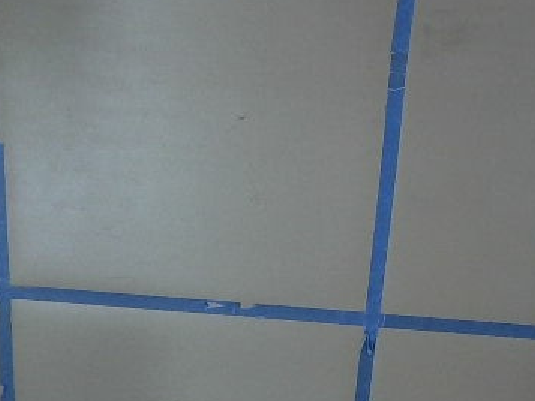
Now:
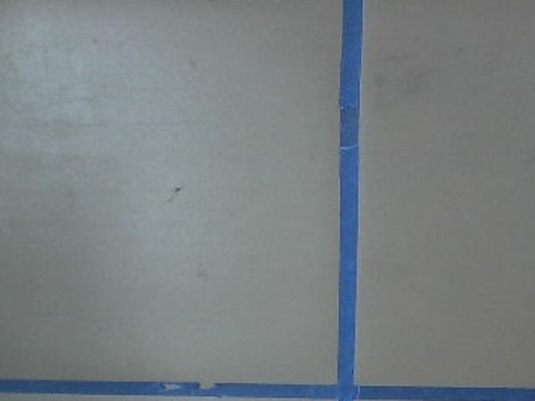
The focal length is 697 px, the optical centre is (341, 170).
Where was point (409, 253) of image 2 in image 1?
[440, 190]
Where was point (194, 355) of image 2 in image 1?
[238, 275]
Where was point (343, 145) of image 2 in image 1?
[391, 87]
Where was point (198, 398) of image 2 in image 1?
[238, 318]
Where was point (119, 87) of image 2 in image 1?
[201, 21]
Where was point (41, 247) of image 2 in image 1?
[113, 163]
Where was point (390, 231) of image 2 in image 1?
[424, 168]
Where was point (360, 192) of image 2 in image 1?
[401, 131]
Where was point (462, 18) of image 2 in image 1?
out of view
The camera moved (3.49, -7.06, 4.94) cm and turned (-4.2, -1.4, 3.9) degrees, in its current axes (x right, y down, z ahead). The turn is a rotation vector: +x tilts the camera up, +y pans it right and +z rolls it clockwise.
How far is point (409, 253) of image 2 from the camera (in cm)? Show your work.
Same point in image 1: (440, 190)
Lens distortion: small
Without the rotation = (440, 190) rotated by (4.2, 1.4, -3.9) degrees = (457, 131)
Disparity in y = 131 − 253 = -122 px
Pixels from centre = 131 − 170 = -39 px
Depth = (focal length × move down − pixels from centre × move ahead) / disparity = (697 × (-7.06) − (-39) × 4.94) / (-122) = (-4920.82 − (-192.66)) / (-122) = -4728.16 / (-122) = 38.8 cm
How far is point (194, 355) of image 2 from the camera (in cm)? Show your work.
Same point in image 1: (238, 275)
Lens distortion: small
Without the rotation = (238, 275) rotated by (4.2, 1.4, -3.9) degrees = (262, 229)
Disparity in y = 229 − 355 = -126 px
Pixels from centre = 229 − 170 = 59 px
Depth = (focal length × move down − pixels from centre × move ahead) / disparity = (697 × (-7.06) − 59 × 4.94) / (-126) = (-4920.82 − 291.46) / (-126) = -5212.28 / (-126) = 41.4 cm
